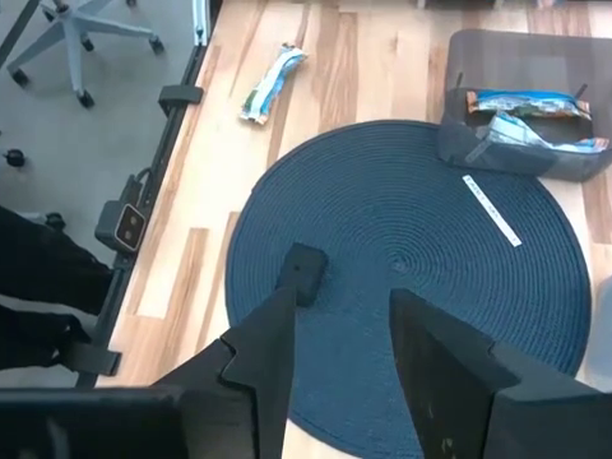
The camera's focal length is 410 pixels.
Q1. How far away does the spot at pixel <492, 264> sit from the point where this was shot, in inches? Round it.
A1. 17 in

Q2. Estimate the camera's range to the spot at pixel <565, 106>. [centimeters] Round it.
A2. 48 cm

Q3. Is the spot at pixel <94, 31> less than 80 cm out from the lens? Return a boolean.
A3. False

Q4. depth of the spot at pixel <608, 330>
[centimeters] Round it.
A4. 36 cm

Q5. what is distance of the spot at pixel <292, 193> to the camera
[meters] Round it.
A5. 0.50 m

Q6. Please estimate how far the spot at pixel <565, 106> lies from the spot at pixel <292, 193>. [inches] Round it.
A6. 13 in

